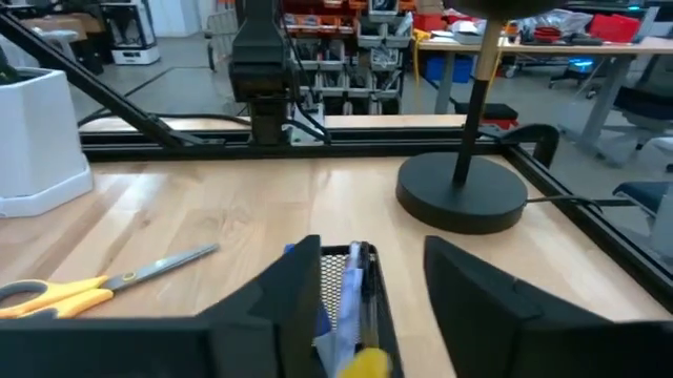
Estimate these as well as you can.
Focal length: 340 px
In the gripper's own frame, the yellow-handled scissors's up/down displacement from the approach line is 12.4 centimeters down.
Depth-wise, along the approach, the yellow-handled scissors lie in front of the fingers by 12.8 centimeters.
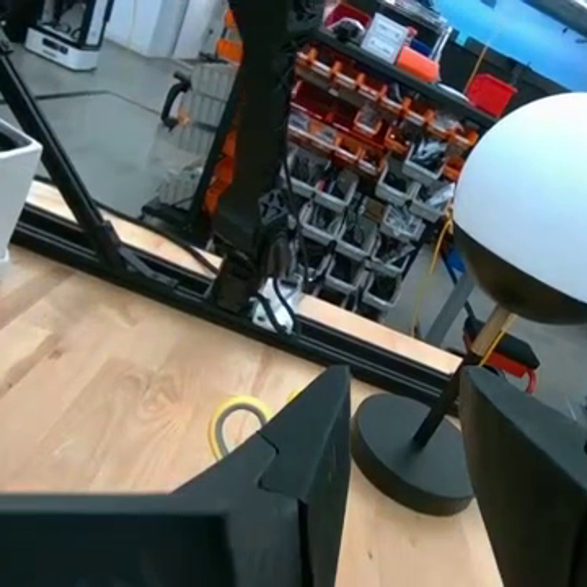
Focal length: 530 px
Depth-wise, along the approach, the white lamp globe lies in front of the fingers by 30.4 centimeters.
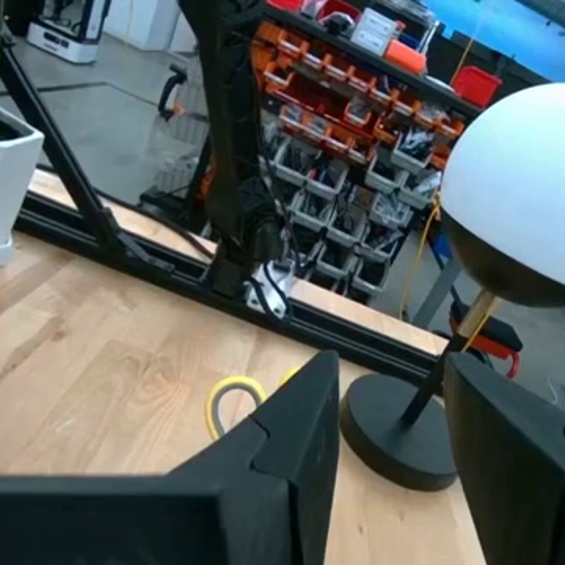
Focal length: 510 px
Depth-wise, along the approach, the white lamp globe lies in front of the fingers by 30.5 centimeters.
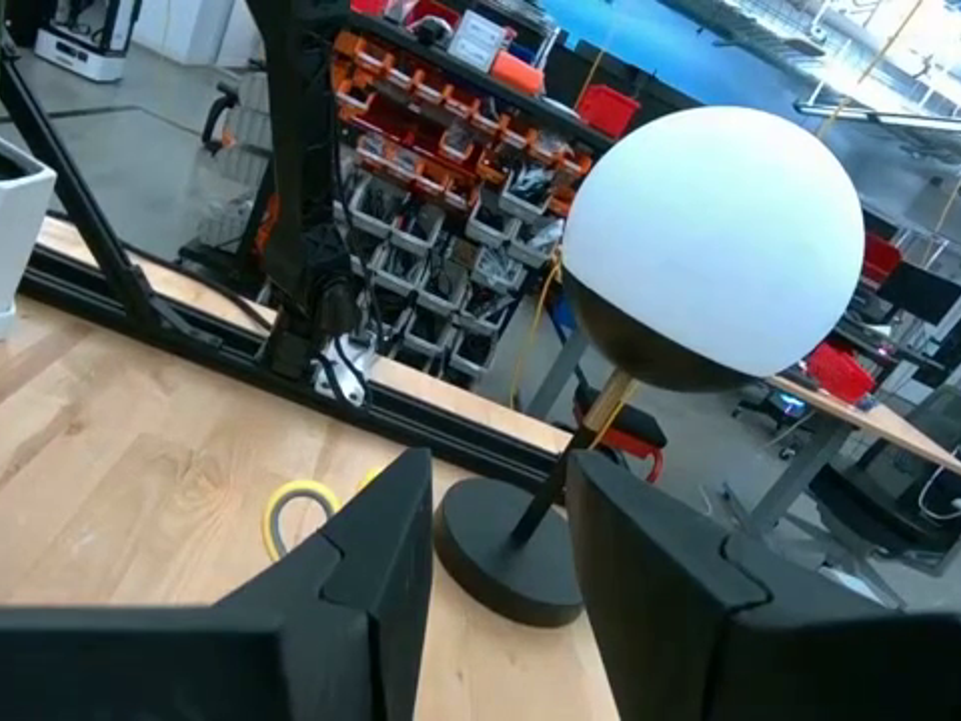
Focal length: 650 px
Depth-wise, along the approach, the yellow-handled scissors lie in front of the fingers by 36.4 centimeters.
